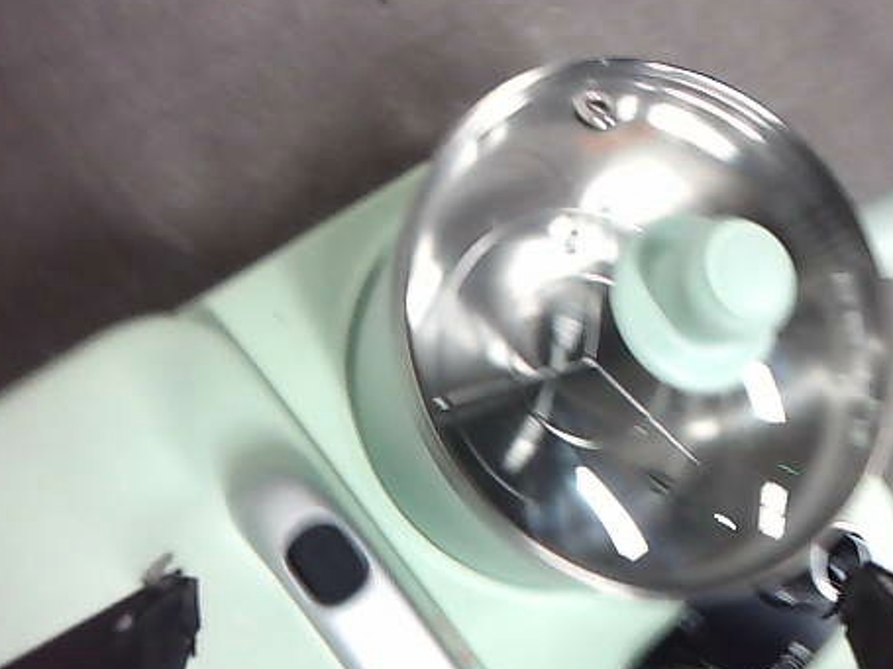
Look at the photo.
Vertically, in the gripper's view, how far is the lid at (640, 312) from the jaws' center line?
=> 0.7 centimeters up
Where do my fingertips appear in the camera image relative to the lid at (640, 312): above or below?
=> below
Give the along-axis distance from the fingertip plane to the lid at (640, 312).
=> 11.7 centimeters
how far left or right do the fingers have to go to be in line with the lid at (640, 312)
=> 2.9 centimeters to the right
